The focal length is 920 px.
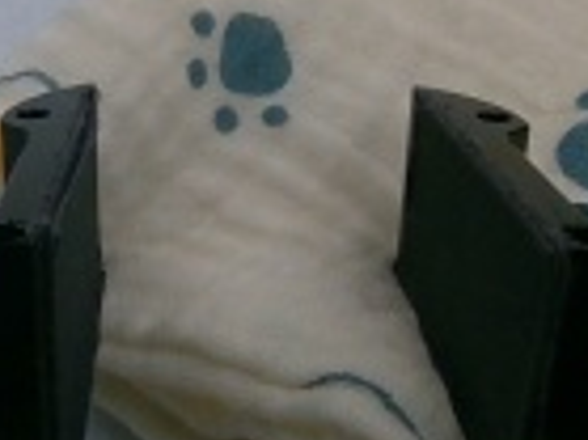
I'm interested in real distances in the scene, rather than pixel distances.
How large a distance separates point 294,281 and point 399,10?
0.046m

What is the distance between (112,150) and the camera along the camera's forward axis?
0.335ft

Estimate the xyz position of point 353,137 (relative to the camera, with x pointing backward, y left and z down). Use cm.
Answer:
(-11.1, -0.7, -1.0)

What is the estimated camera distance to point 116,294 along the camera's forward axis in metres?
0.094

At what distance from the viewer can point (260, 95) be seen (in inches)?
4.39

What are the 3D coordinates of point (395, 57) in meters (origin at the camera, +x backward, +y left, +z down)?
(-0.120, -0.013, -0.021)

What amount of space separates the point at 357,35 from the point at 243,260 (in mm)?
38

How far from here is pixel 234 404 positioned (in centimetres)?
9.1

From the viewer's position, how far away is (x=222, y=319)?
9.5 cm

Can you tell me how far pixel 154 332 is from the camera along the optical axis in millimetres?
93

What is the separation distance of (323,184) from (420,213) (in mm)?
15

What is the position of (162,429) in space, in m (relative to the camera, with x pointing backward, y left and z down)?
(-0.092, 0.013, 0.020)

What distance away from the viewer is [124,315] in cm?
9.3

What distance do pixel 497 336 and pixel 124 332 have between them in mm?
35

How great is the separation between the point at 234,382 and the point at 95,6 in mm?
52

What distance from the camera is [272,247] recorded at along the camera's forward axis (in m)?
0.101

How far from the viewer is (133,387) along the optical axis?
0.304 ft

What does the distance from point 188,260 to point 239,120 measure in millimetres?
20
